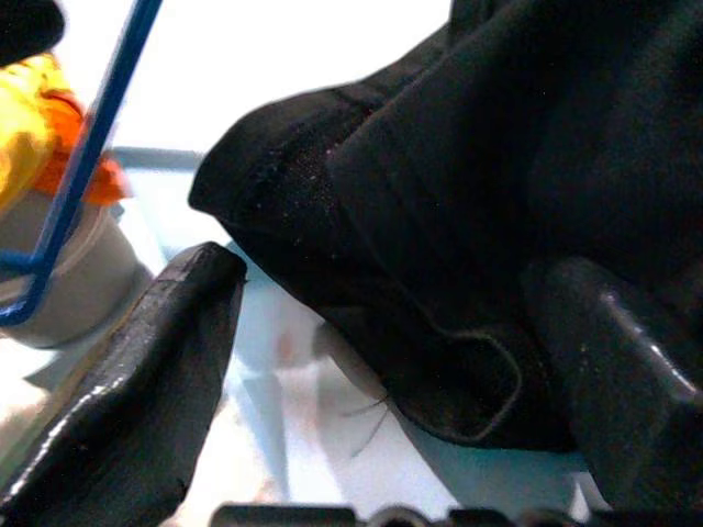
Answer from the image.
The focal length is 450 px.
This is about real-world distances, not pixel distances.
Input: What's the spatial distance between pixel <599, 270> and pixel <47, 366>?
Output: 84 cm
Input: What is the distance between the camera and pixel <580, 337>?
Output: 8 cm
Input: Distance of pixel <144, 301> from the lens?
Output: 7 cm
Input: Report the depth value at pixel <581, 414>.
Output: 8 cm
Input: Compute the norm of the vector from pixel <103, 324> to pixel <438, 170>.
Output: 76 cm
